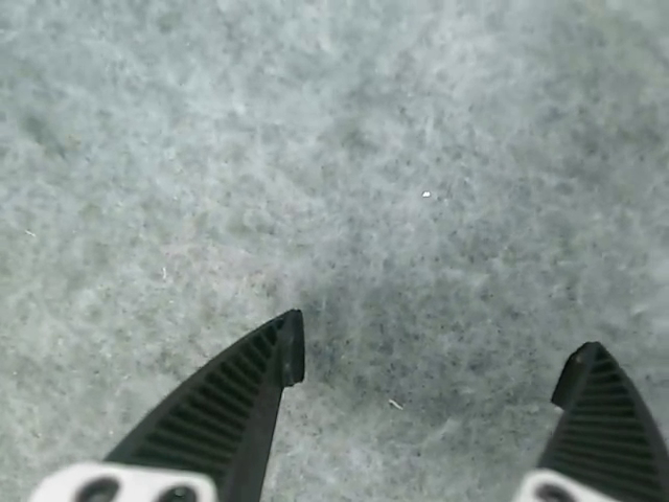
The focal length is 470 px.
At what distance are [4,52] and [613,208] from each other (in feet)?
0.576

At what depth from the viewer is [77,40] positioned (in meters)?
0.127

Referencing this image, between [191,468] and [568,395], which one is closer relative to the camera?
[191,468]

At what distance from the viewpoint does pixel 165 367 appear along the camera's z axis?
135 mm

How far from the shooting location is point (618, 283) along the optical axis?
0.140m

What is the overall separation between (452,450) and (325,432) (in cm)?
3.8

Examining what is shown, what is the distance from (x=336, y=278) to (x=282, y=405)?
1.59 inches

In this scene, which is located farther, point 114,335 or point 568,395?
point 114,335

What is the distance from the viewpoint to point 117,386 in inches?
5.33

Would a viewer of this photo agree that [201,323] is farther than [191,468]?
Yes

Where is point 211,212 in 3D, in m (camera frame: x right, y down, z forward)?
(-0.037, -0.011, 0.133)

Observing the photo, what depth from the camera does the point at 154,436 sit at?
0.083 meters

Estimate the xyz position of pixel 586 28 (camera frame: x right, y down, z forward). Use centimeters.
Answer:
(6.8, -6.3, 13.3)

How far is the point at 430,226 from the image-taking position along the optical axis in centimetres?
13.6

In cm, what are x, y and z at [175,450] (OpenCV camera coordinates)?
(-2.9, 3.5, 8.2)

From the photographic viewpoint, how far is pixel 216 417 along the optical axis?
90 millimetres

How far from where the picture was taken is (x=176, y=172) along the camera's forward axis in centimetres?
13.1

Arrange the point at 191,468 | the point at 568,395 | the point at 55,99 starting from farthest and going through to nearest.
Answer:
the point at 55,99, the point at 568,395, the point at 191,468

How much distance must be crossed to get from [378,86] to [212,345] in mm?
87

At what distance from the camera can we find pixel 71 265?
13.2 cm

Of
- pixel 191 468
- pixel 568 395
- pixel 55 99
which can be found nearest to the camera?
pixel 191 468

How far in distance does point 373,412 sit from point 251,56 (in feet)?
0.350

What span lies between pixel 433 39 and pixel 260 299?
0.287 ft
